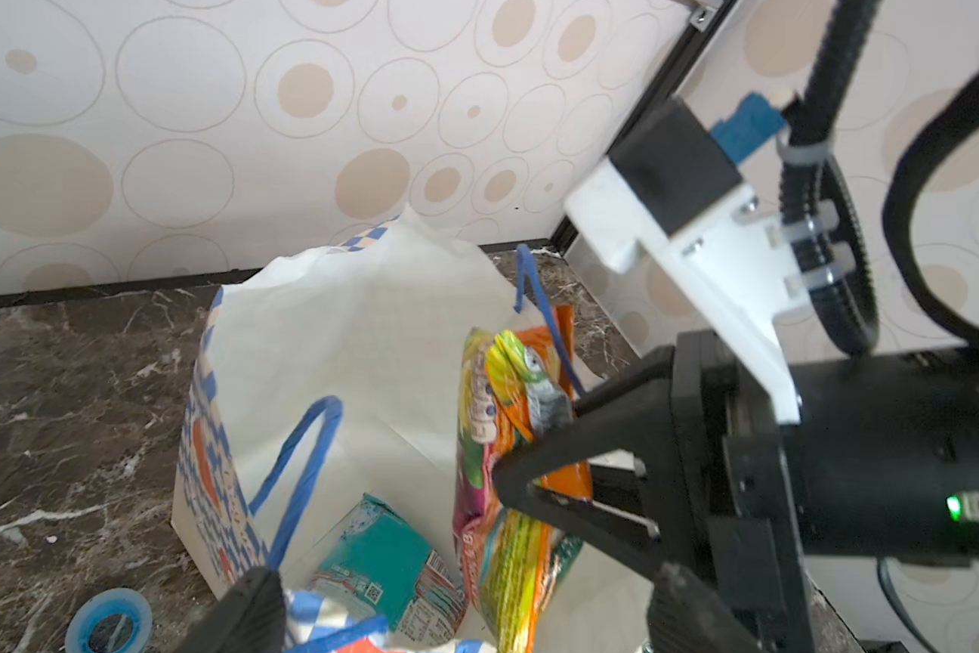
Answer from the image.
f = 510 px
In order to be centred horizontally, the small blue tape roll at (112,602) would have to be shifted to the right.
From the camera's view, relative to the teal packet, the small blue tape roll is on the left.
